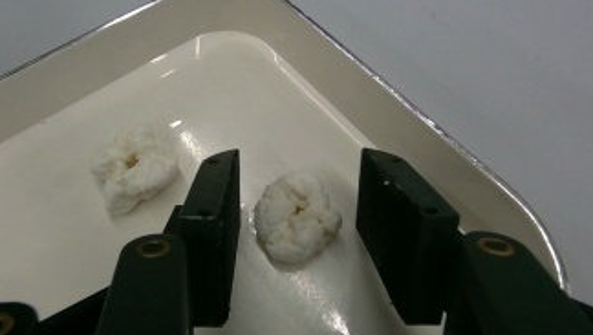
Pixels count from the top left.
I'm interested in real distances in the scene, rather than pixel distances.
[request] Distance of pixel (452,54) relative to pixel (385,178)?
[reply] approximately 0.089 m
[request] Based on this photo, what's the distance between the tray seen at (63,54) and pixel (129,270)?
[reply] approximately 0.099 m
[request] Relative to pixel (129,270), how far back does the tray seen at (63,54) sit?
[reply] approximately 0.065 m
